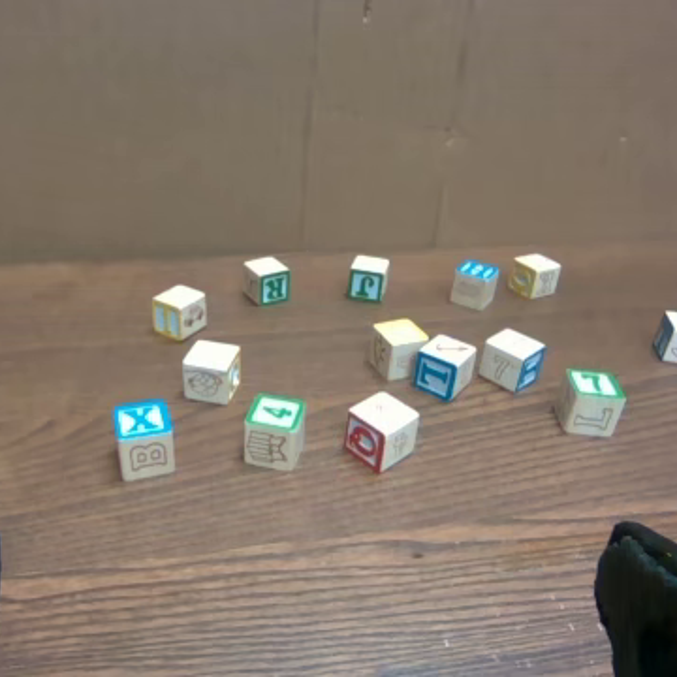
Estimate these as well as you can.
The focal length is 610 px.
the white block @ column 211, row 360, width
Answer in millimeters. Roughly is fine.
37 millimetres

